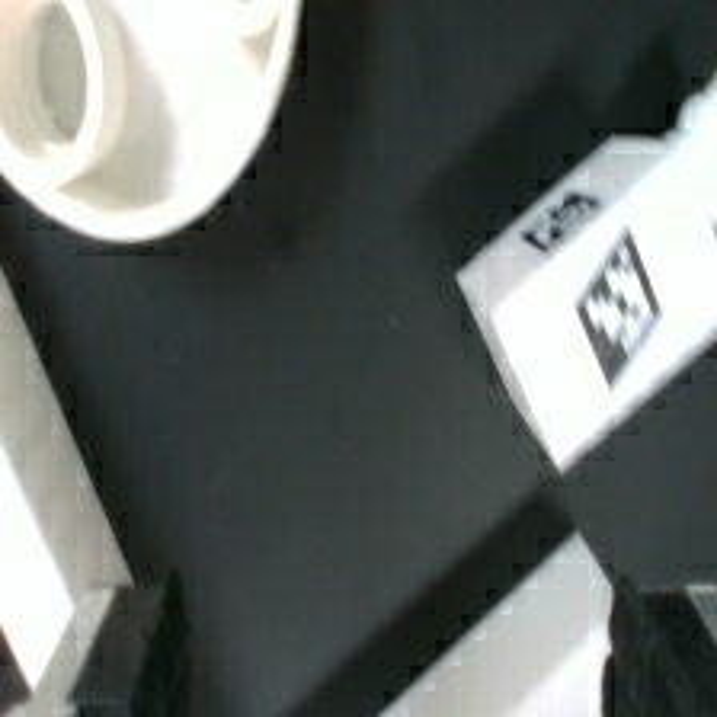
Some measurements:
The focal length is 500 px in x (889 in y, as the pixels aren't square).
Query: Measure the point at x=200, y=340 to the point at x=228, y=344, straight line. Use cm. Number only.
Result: 0.9
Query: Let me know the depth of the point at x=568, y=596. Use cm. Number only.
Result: 19.6
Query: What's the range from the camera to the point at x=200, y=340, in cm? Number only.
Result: 17.1
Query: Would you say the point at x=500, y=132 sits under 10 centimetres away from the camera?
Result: No
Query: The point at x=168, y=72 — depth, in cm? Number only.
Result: 15.3
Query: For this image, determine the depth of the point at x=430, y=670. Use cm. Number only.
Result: 20.0
